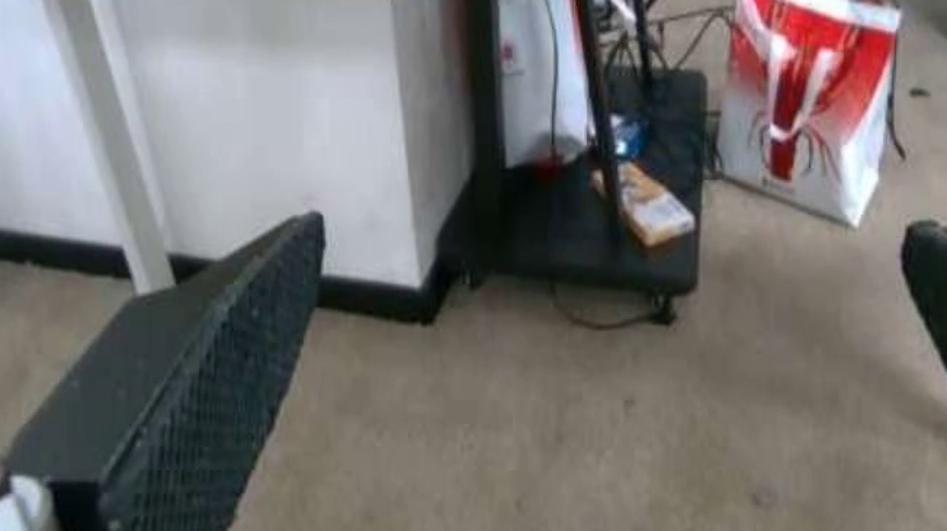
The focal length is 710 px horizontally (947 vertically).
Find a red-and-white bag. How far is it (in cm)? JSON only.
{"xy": [802, 132], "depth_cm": 127.0}
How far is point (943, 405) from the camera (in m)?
0.967
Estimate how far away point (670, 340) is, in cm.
108.5
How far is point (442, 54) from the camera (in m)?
1.120
